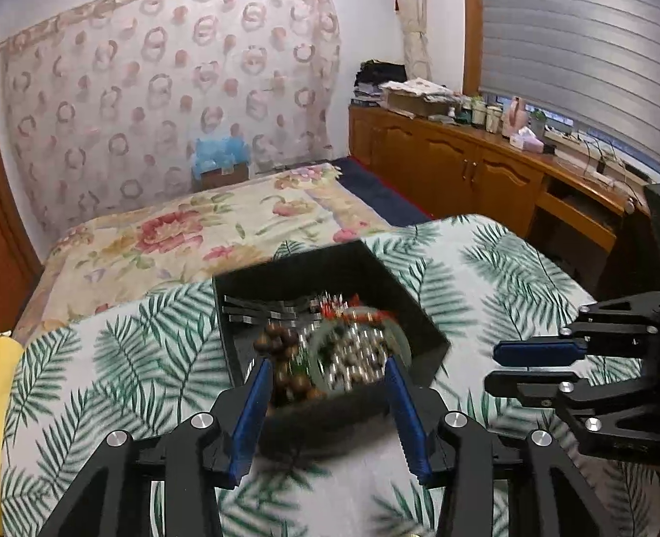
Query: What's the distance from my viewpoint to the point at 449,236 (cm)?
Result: roughly 37.1 centimetres
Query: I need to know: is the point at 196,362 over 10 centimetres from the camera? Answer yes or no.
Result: yes
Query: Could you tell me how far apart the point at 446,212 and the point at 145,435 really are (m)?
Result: roughly 1.646 metres
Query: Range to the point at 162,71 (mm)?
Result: roughly 1327 millimetres
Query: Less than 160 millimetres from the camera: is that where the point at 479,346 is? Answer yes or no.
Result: no
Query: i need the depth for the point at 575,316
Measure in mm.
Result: roughly 253 millimetres
